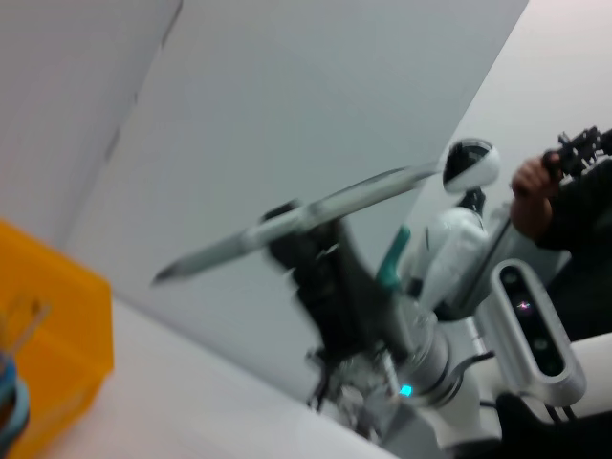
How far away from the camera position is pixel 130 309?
2.639 feet

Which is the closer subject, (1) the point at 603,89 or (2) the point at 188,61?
(2) the point at 188,61

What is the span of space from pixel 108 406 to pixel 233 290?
0.966 ft

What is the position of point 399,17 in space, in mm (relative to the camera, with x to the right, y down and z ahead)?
(128, -274, 749)

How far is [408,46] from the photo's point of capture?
75.2 centimetres

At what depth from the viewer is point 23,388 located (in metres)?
0.289

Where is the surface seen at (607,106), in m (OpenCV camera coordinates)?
(1.212, -0.493, 2.312)

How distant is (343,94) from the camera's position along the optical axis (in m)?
0.765

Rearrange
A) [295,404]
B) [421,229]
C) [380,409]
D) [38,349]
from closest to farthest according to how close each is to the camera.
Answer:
[38,349], [295,404], [380,409], [421,229]

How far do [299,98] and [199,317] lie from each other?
0.333 meters

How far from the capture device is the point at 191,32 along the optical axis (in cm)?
77.3

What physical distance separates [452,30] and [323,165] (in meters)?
0.236

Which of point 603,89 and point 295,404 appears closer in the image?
point 295,404

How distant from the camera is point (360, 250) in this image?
0.789 metres

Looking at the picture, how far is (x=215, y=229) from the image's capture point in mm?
802

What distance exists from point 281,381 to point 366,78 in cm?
42.6

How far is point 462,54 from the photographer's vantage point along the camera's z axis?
0.748 m

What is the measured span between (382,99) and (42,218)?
45.5cm

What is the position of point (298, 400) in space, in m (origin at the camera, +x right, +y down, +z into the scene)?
(0.000, 0.233, 0.808)

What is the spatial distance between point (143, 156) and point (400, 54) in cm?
36.6

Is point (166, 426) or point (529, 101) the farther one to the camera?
point (529, 101)

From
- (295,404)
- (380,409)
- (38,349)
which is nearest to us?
(38,349)

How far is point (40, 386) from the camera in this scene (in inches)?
18.33
